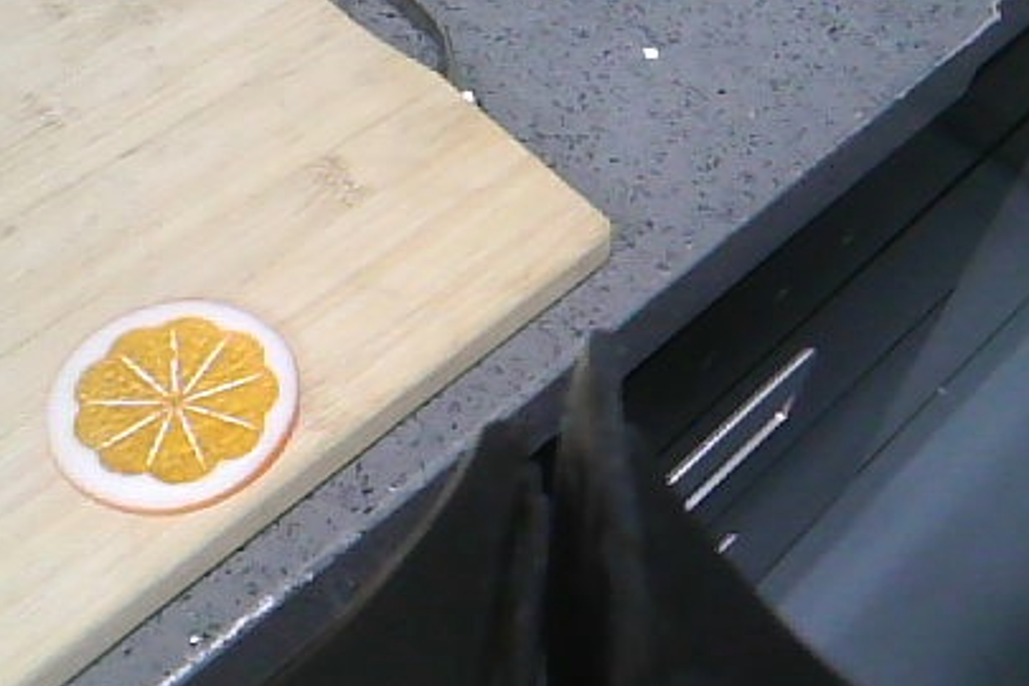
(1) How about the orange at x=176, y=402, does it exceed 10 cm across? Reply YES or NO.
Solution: NO.
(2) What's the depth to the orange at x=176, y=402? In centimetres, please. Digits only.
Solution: 31.1
